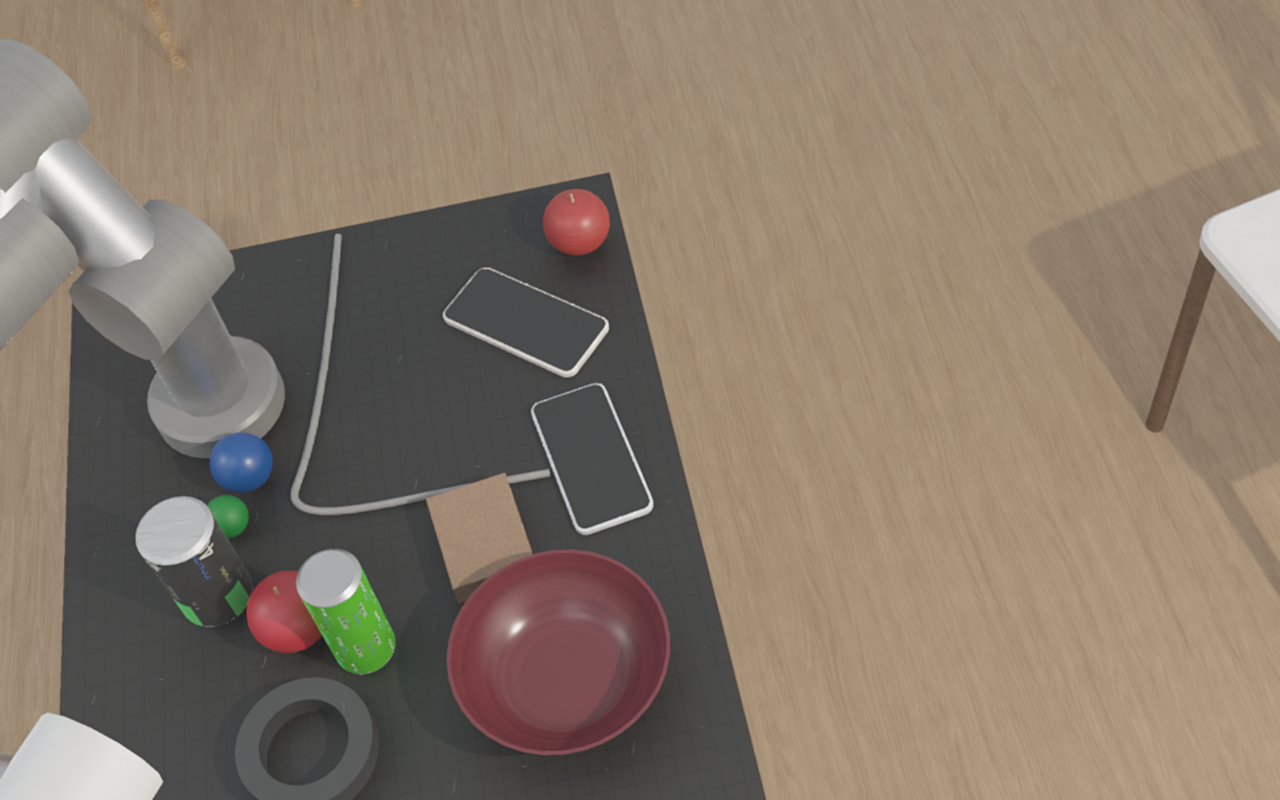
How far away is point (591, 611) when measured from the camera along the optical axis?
1349 millimetres

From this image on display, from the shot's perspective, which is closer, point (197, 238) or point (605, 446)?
point (197, 238)

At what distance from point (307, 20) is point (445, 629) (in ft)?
6.983

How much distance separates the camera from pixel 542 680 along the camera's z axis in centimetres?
132.4

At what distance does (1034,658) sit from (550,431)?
3.505ft

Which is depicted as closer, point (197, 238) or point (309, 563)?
point (309, 563)

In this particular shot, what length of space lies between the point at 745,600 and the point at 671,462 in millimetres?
933

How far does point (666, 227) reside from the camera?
109.21 inches

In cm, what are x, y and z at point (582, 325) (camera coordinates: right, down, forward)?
(-5.7, -7.4, 153.5)

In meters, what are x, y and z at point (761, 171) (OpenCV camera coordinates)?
(0.221, -0.416, 2.831)

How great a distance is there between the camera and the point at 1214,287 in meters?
2.588

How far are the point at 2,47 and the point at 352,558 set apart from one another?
0.503 metres

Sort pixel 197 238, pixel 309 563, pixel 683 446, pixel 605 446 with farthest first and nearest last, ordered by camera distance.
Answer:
pixel 683 446 > pixel 605 446 > pixel 197 238 > pixel 309 563

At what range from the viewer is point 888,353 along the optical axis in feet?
8.437

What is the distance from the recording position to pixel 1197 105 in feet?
9.271

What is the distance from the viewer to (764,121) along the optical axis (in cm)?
290.2

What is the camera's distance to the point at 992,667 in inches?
88.07
